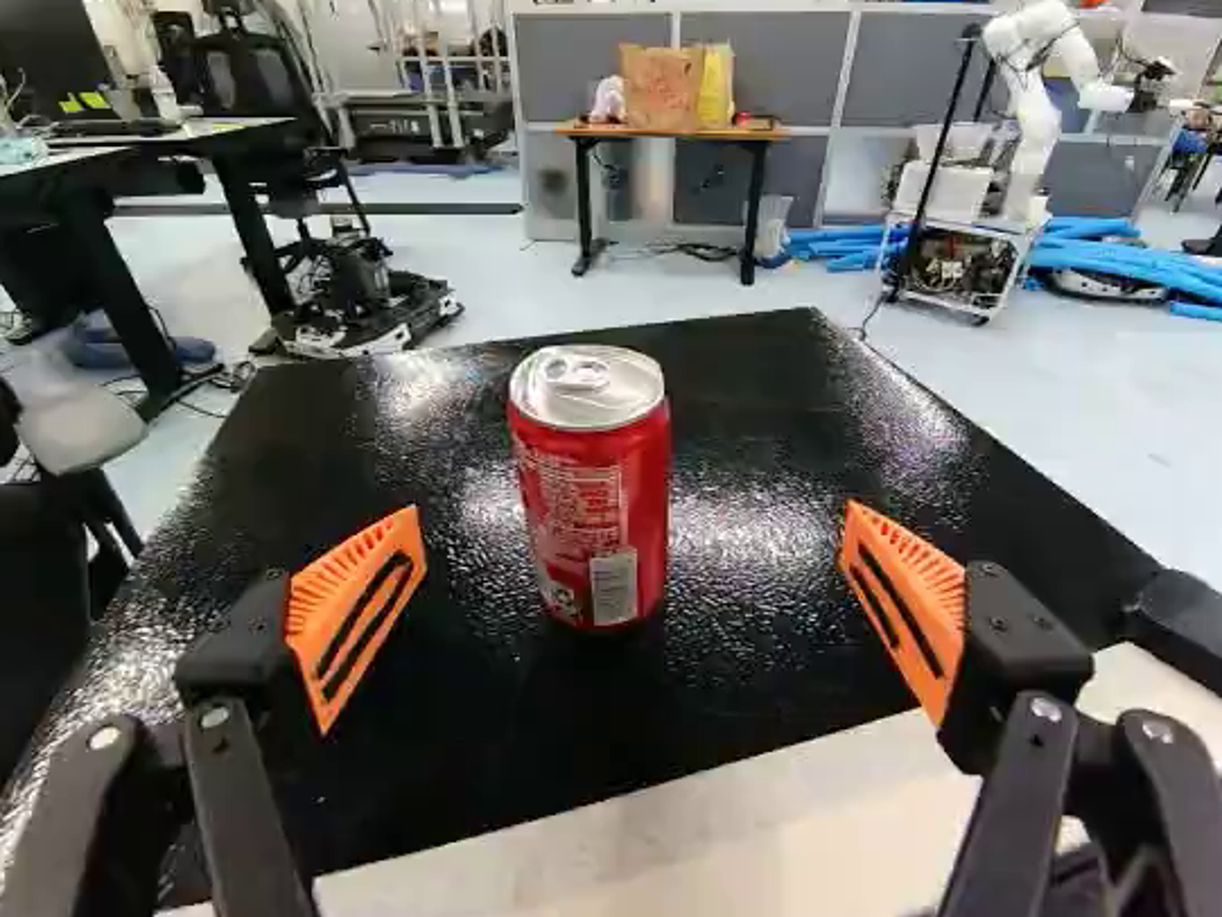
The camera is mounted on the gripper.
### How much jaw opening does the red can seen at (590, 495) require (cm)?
5.5 centimetres

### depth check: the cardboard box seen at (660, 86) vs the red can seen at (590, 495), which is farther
the cardboard box

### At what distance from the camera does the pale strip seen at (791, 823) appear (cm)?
16.2 centimetres

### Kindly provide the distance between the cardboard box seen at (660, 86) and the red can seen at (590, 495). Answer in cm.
241.7 centimetres

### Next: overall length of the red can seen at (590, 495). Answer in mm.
113 millimetres

